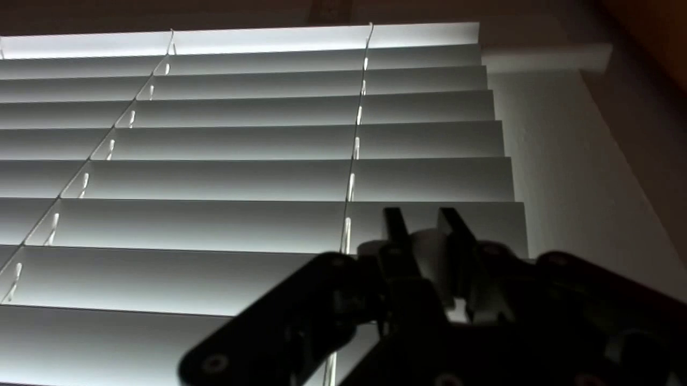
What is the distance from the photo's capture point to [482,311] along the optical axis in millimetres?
116

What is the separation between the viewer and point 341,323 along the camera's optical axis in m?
0.121

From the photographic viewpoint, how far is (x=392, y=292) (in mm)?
98

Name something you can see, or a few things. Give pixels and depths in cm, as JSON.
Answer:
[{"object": "white tassel", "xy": [429, 252], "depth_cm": 15.2}]

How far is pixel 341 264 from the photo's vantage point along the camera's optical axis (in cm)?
11.9

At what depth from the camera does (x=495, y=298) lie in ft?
0.341

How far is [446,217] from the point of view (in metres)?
0.158

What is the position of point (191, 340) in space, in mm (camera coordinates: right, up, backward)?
(-88, -83, -225)

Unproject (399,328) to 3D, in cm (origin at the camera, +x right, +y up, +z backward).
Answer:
(1.2, -2.9, -8.6)

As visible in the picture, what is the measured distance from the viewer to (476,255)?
0.414 ft

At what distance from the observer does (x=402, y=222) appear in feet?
0.501
